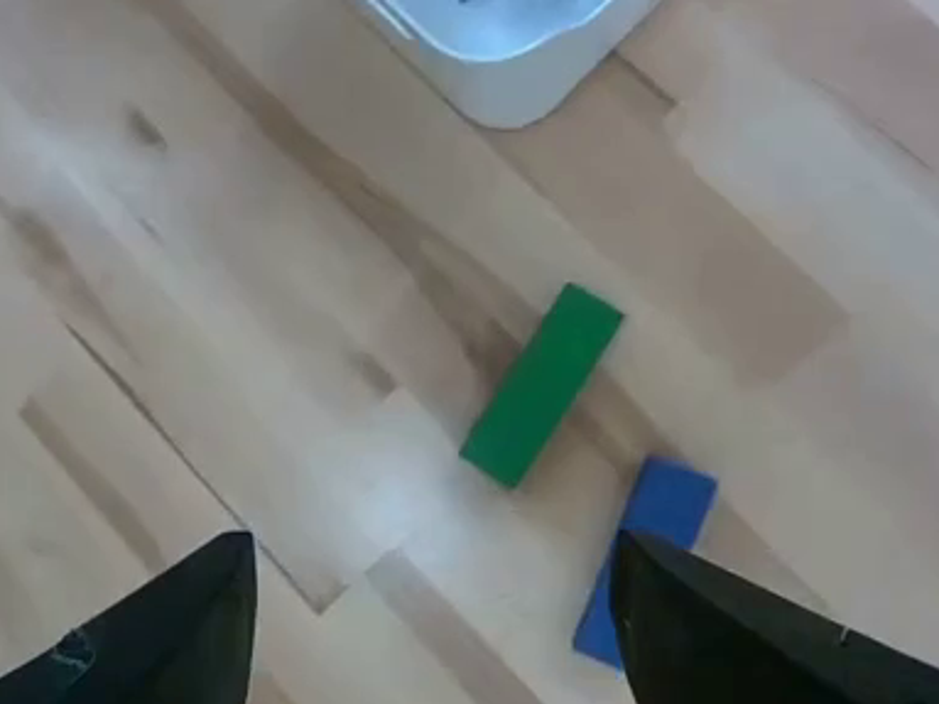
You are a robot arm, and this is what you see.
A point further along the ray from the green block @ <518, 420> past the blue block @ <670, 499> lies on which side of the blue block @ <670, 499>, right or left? right
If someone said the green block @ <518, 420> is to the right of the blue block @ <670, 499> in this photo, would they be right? no
